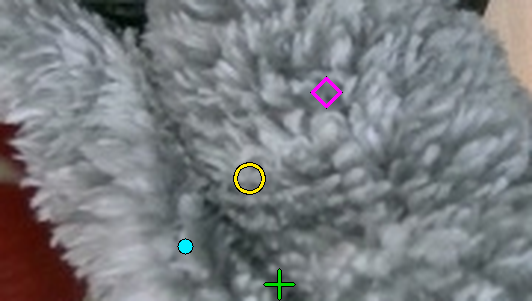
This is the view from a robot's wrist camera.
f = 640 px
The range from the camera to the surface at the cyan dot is 7.3 centimeters.
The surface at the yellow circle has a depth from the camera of 7.2 centimeters.
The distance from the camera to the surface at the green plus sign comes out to 7.1 centimeters.
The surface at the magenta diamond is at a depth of 6.8 centimeters.
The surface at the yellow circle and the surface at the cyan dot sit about 1.0 centimeters from each other.
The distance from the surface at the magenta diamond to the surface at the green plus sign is 2.1 centimeters.
